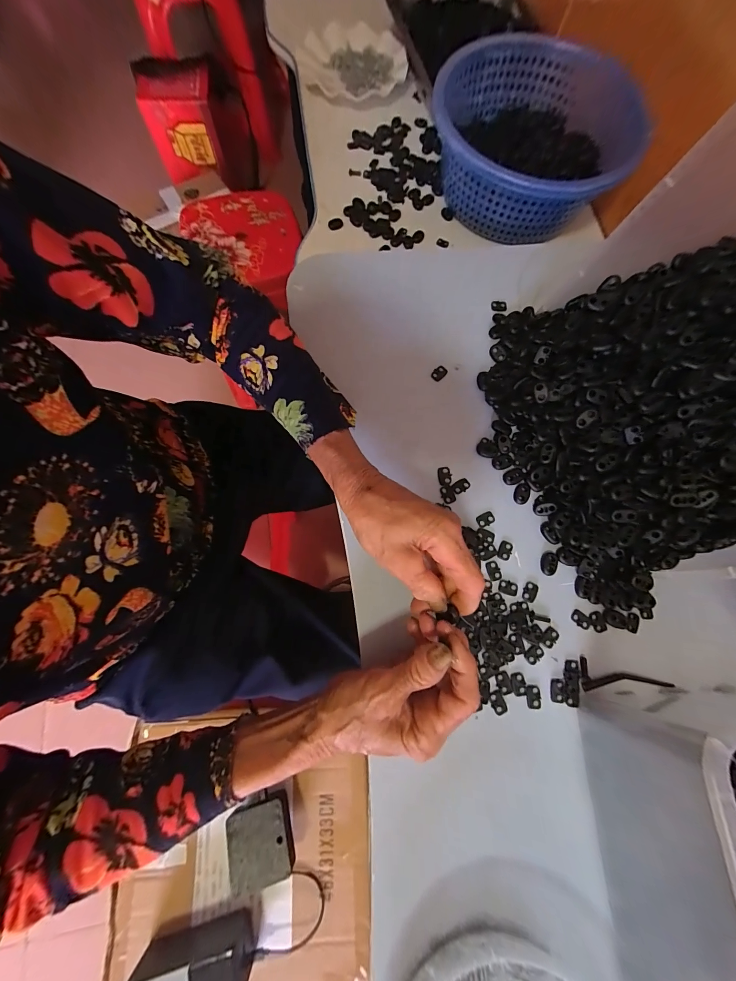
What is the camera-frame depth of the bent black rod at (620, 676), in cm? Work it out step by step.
Edge pixels: (578, 659), (675, 689)
Real span parallel to the image plane ≈ 9.1 cm
Apparent span = √((675 − 578)² + (689 − 659)²) = 102 px
Focal length ≈ 330 px
Depth = focal length × real span ÷ apparent span = 330 × 9.1 ÷ 102 = 29.4 cm
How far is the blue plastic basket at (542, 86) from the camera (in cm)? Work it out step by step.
Edge pixels: (434, 127), (650, 127)
Real span parallel to the image plane ≈ 31.1 cm
Apparent span = 650 − 434 = 216 px
Depth = focal length × real span ÷ apparent span = 330 × 31.1 ÷ 216 = 47.5 cm
